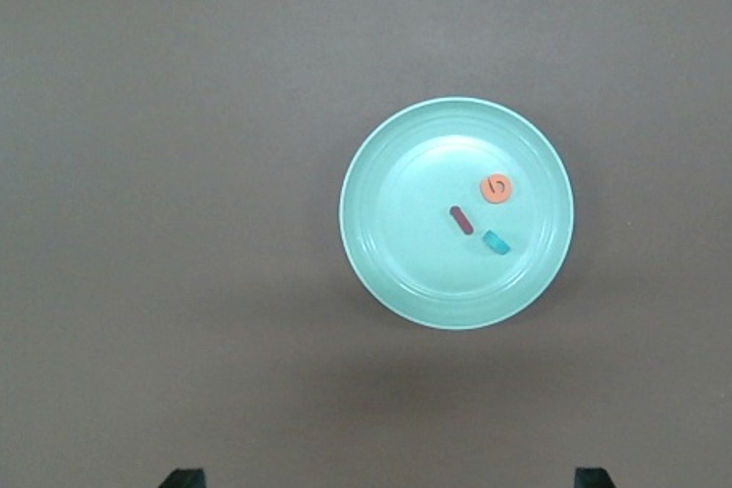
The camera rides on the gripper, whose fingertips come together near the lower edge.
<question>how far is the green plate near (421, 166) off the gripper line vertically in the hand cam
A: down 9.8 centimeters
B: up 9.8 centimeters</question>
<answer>B</answer>
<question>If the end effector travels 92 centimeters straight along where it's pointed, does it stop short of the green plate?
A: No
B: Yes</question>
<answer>A</answer>
